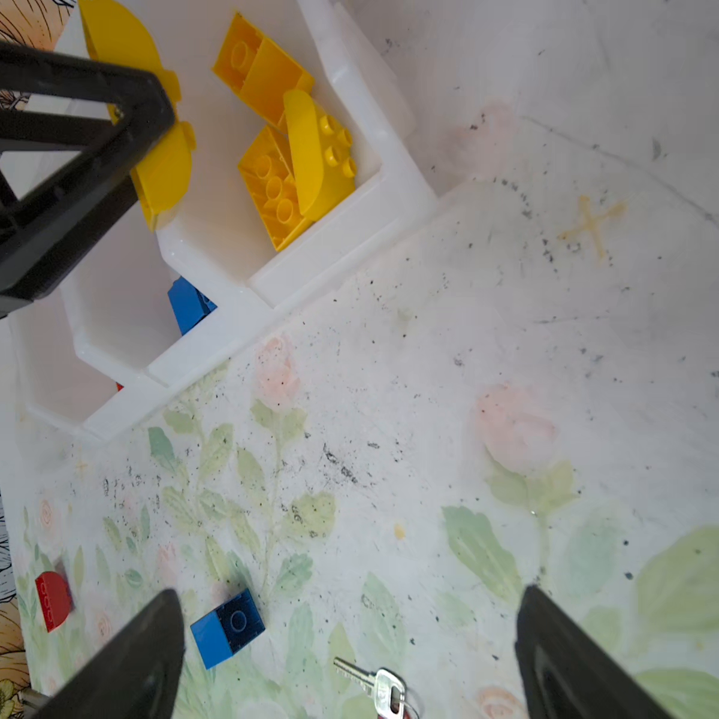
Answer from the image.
### Is the blue lego brick near (190, 303) still farther away than 0.12 meters along the line the tool tip is pointing? True or false?
true

### Does the blue lego brick near (190, 303) lie on the left-hand or right-hand side of the gripper?
left

### Gripper-to-small blue two-stud plastic brick near (230, 625) alignment offset, please.
0.087 meters to the left, 0.191 meters down

### Find the depth of the small blue two-stud plastic brick near (230, 625).
0.289 meters

